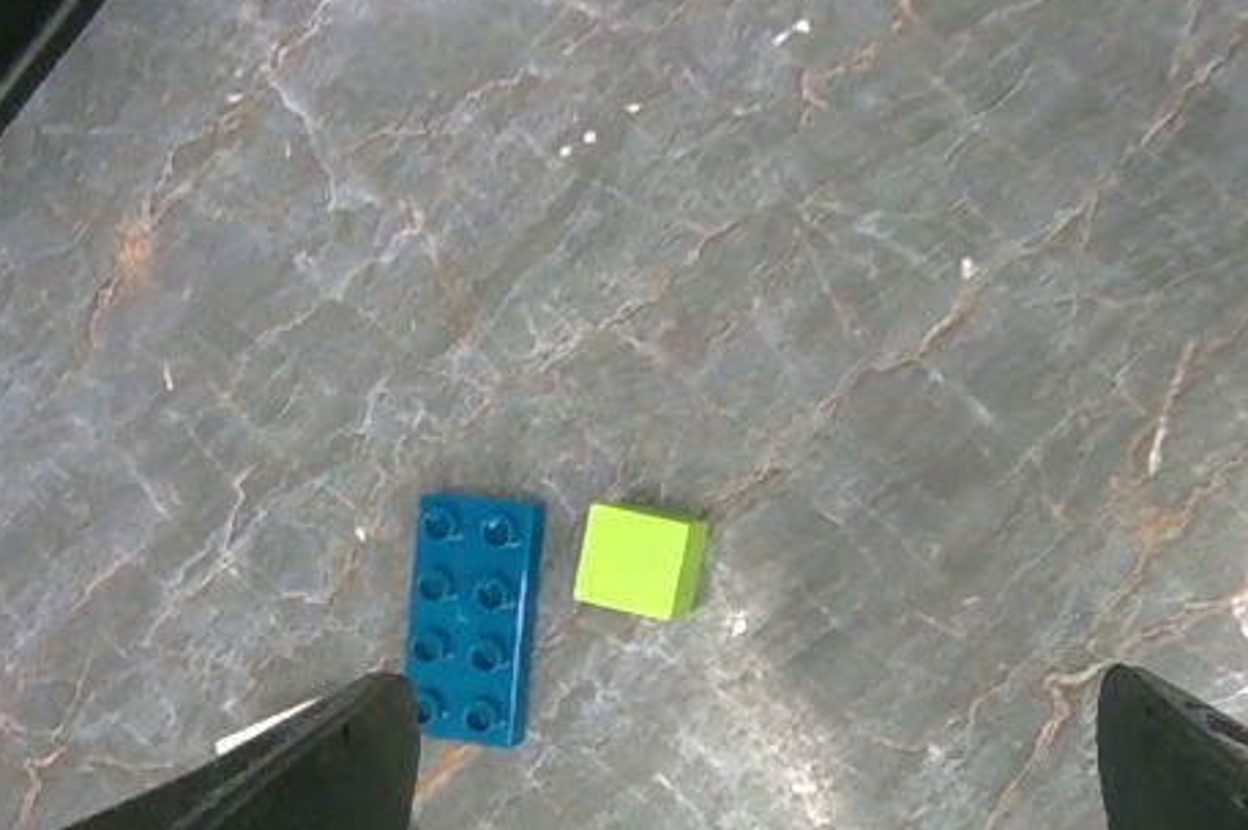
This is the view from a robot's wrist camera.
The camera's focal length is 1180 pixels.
width of the lime-green studded toy brick: 2.8 centimetres
width of the blue block: 3.3 centimetres
the lime-green studded toy brick camera depth: 28.2 centimetres
object length the blue block: 6.2 centimetres
